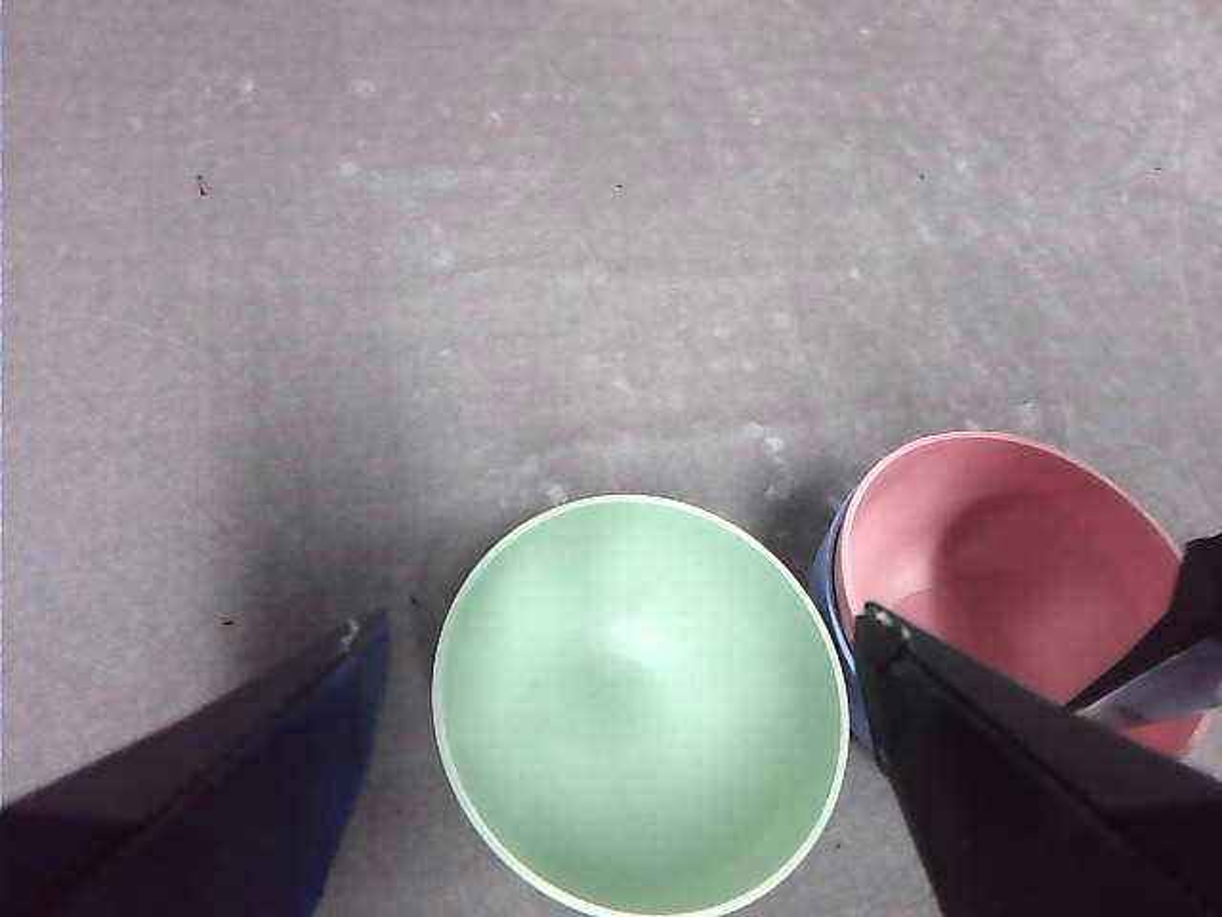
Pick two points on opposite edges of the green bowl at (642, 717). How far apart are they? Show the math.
Real size ≈ 14.5 cm
Edge pixels: (434, 706), (844, 706)
Size in the image = 844 - 434 = 410 px
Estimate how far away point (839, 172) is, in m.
0.599
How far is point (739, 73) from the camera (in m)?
0.635
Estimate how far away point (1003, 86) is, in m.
0.702
